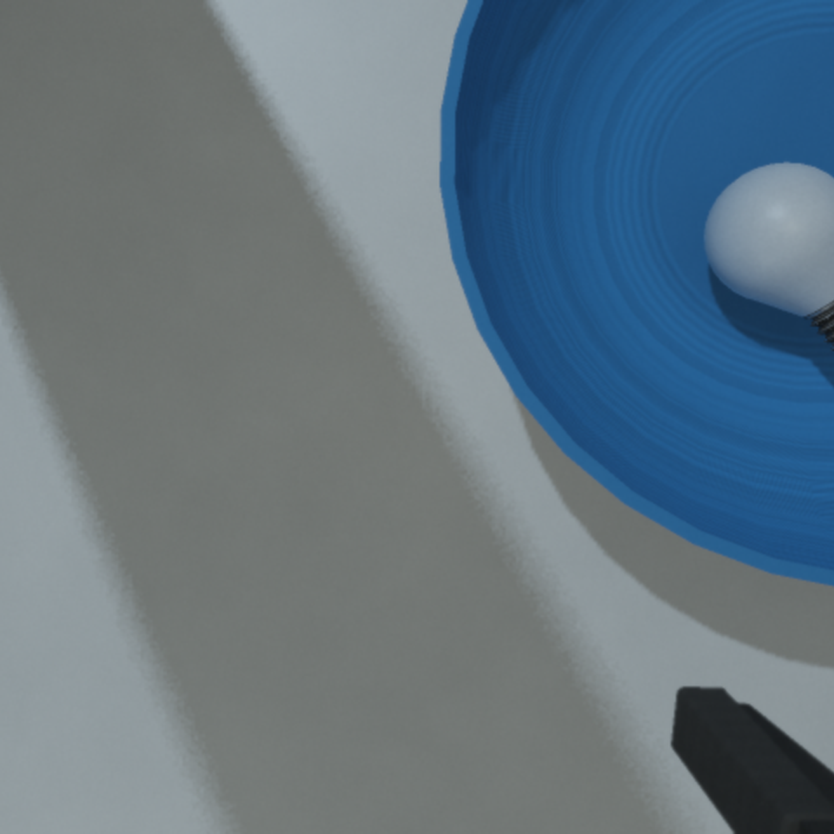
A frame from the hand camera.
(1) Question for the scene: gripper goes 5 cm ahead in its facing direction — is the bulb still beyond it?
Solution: yes
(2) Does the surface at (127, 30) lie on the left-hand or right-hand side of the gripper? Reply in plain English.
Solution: The surface at (127, 30) is positioned to the gripper's left.
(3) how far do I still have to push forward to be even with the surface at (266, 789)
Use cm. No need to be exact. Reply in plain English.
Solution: For the fingertips to be even with the surface at (266, 789), the arm must advance 12 cm.
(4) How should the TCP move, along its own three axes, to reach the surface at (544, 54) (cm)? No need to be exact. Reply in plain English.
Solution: Along the gripper's own axes, the surface at (544, 54) is offset from the fingertips by 6 cm right, 9 cm up and 13 cm forward.
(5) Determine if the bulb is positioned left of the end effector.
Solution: no
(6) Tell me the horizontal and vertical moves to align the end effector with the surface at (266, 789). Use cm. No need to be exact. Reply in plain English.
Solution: Getting the TCP in line with the surface at (266, 789) takes 0 cm left and 9 cm down.
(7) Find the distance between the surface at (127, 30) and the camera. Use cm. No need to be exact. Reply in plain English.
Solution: Relative to the camera, the surface at (127, 30) sits at a depth of 26 cm.
